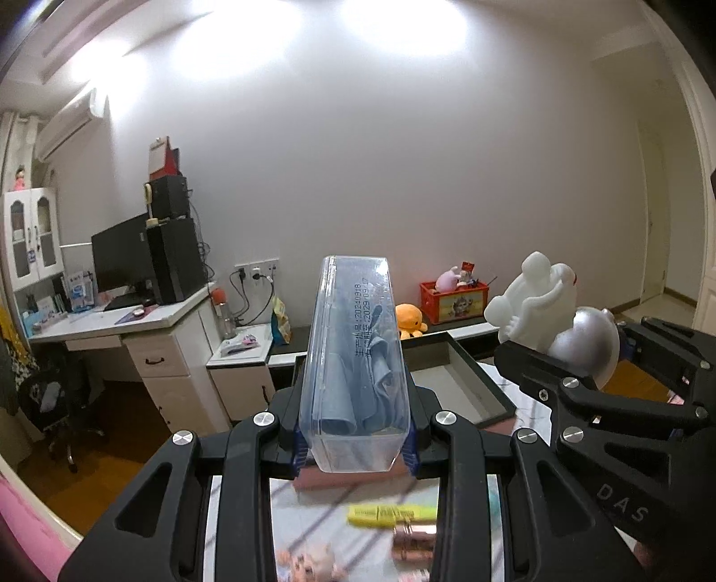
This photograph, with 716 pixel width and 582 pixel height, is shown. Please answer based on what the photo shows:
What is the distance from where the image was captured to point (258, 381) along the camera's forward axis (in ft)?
3.76

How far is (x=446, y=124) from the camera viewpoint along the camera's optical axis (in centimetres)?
124.9

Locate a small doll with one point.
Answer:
(309, 560)

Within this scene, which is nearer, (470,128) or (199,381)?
(199,381)

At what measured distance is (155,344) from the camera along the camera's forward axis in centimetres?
89.4

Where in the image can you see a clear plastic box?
(356, 363)

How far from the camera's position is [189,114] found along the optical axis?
1096 millimetres

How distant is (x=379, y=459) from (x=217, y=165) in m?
1.52

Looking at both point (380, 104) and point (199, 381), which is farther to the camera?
point (380, 104)

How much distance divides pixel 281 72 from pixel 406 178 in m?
0.92

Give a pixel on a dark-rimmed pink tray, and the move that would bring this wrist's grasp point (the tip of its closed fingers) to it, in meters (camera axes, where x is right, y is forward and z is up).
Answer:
(466, 385), offset (0.187, 0.276, -0.113)

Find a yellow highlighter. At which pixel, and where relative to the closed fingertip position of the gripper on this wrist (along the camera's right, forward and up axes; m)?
[389,513], offset (0.040, 0.084, -0.188)

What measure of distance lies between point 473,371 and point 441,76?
160.7 cm

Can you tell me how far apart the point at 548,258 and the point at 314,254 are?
154.7 cm

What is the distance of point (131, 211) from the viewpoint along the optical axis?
1.22 meters

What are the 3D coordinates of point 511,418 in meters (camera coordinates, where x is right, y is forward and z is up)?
(0.194, 0.269, -0.150)

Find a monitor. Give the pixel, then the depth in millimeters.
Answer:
(121, 264), 1137 millimeters

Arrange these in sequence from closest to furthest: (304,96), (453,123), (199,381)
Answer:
(199,381) → (304,96) → (453,123)

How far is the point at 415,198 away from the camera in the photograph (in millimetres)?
1359

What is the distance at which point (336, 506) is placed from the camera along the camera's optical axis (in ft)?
0.79

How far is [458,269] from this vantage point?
4.541ft

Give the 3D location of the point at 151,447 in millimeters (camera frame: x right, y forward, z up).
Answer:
(-1125, 1071, -857)
